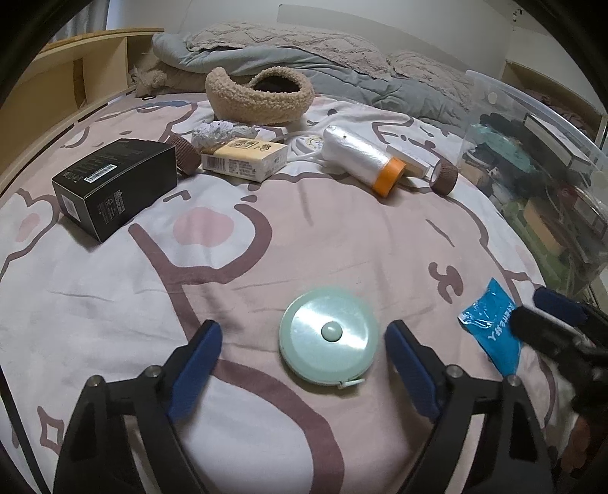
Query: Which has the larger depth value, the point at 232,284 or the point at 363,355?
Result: The point at 232,284
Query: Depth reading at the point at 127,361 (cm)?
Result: 8.5 cm
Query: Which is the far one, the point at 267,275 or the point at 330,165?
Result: The point at 330,165
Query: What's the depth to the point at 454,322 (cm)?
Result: 12.4 cm
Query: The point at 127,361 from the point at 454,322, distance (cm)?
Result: 19.1 cm
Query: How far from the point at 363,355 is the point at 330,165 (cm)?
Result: 20.0 cm
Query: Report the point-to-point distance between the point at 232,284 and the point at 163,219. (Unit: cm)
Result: 8.7 cm
